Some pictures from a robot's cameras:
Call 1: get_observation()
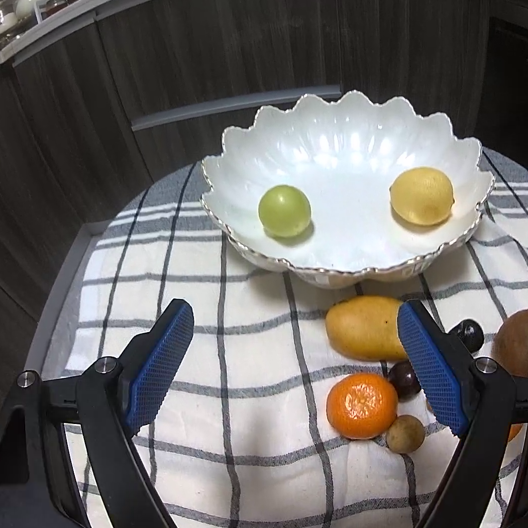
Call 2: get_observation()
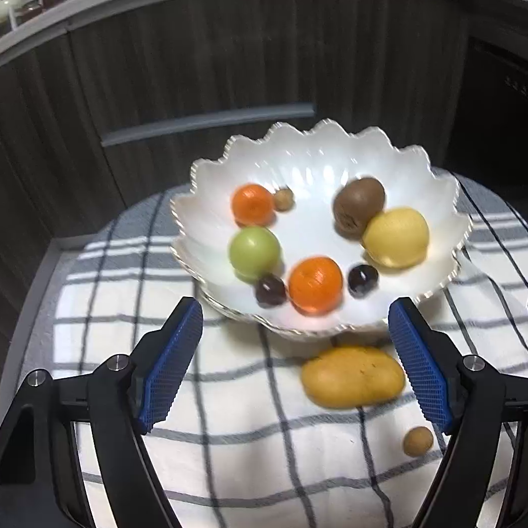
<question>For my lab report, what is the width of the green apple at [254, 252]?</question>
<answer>4.7 cm</answer>
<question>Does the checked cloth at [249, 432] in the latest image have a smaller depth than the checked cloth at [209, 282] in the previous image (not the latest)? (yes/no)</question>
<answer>Yes</answer>
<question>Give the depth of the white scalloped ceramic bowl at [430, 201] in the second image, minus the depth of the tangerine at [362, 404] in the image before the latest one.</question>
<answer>15.1 cm</answer>
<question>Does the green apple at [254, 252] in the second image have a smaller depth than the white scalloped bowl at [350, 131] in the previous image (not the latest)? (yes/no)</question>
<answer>Yes</answer>
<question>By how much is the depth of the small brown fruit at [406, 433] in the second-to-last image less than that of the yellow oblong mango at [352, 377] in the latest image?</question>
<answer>4.3 cm</answer>
